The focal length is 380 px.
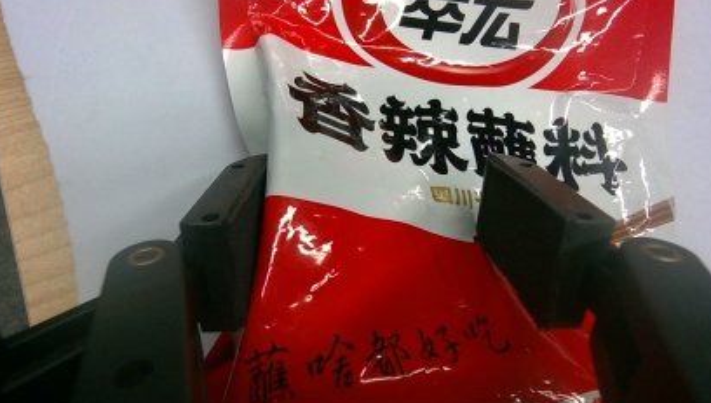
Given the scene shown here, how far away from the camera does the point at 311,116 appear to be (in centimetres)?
10.7

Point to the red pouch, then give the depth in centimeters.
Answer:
(438,213), 10.0 centimeters

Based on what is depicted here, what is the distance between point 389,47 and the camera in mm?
124

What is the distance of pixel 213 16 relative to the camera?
121 millimetres

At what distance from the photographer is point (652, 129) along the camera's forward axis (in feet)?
0.419

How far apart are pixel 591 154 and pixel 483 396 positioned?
8.8 centimetres

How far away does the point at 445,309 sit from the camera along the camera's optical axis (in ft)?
0.259

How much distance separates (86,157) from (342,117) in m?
0.070

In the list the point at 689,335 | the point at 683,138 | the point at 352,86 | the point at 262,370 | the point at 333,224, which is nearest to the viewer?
the point at 689,335

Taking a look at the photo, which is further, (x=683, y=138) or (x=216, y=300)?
(x=683, y=138)

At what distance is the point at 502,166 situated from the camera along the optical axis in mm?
85

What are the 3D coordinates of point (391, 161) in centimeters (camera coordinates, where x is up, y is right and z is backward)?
(1.1, 1.0, -10.7)

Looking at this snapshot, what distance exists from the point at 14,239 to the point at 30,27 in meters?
0.063

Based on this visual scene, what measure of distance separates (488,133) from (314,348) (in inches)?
3.29

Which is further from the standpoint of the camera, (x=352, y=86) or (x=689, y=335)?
(x=352, y=86)

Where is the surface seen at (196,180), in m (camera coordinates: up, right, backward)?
(0.006, -0.044, -0.103)

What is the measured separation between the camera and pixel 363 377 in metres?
0.081

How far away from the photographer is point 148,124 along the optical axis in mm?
106
